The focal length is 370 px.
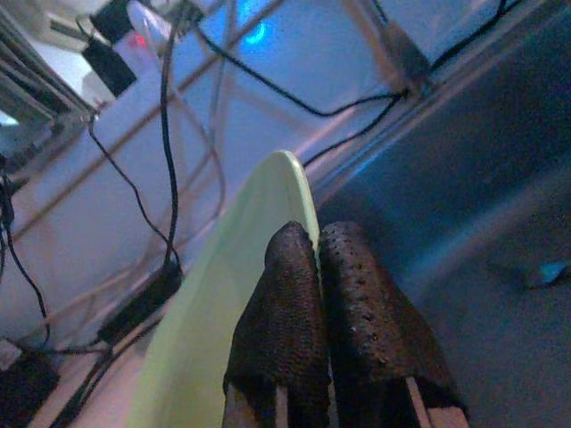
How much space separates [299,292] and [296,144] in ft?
1.441

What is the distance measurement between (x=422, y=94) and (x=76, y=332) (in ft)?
1.982

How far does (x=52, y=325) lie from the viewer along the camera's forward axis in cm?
54.9

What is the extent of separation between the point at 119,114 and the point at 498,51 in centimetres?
45.3

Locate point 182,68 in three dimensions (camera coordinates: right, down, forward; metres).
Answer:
(-0.127, -0.180, 0.434)

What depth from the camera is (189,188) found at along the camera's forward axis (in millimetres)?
492

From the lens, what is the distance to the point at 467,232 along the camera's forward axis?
17.09 inches

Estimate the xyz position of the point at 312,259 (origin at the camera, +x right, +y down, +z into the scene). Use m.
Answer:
(0.006, 0.010, 0.080)

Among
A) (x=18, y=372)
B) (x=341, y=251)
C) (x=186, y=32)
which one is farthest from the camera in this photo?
(x=18, y=372)

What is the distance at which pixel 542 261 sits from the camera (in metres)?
0.363

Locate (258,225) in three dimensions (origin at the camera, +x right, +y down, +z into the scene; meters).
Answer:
(-0.015, 0.005, 0.193)

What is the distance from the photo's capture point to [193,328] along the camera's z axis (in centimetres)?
20.8

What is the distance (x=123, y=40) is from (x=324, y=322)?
53.5cm

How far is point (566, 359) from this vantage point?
28.7 centimetres

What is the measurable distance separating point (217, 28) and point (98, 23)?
0.180m

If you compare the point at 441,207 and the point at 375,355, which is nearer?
the point at 375,355

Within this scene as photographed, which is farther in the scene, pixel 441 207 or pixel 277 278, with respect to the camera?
pixel 441 207

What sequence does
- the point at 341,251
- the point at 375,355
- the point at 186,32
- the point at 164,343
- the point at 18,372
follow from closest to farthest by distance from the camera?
1. the point at 375,355
2. the point at 341,251
3. the point at 164,343
4. the point at 186,32
5. the point at 18,372

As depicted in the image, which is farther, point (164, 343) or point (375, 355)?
point (164, 343)

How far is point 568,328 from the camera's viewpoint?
11.98 inches

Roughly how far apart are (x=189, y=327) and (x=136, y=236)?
0.339 metres

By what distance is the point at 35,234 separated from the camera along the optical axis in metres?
0.495

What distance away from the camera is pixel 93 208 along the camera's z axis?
1.596 ft
